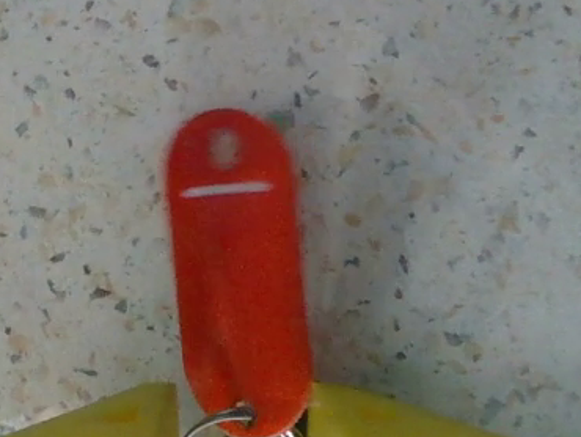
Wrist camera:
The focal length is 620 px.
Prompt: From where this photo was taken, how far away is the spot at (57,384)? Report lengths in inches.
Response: Around 3.9 inches.

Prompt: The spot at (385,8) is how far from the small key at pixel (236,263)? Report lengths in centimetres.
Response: Around 4.5 centimetres.

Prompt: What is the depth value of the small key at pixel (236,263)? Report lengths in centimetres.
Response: Around 8.5 centimetres.

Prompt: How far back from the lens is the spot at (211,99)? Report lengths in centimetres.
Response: Around 9.5 centimetres.

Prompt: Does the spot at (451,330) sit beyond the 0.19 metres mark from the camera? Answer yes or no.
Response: No.

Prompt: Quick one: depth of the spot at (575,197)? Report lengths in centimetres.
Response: Around 9.5 centimetres.

